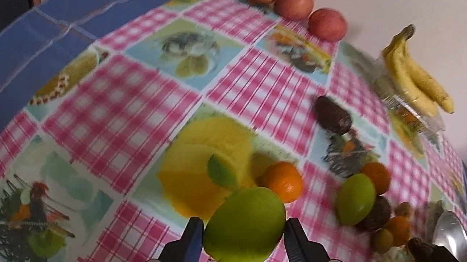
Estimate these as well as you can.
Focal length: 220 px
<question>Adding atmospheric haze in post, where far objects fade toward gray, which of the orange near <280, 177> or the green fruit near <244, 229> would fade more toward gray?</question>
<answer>The orange.</answer>
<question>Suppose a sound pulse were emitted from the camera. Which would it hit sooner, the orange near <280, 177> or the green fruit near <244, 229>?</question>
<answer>The green fruit.</answer>
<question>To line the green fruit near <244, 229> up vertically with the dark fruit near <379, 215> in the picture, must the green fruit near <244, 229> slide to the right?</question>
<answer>Yes.</answer>
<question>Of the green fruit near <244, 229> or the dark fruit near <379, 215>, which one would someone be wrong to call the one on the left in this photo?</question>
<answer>The dark fruit.</answer>
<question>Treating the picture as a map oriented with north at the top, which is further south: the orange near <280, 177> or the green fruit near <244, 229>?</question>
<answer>The green fruit.</answer>
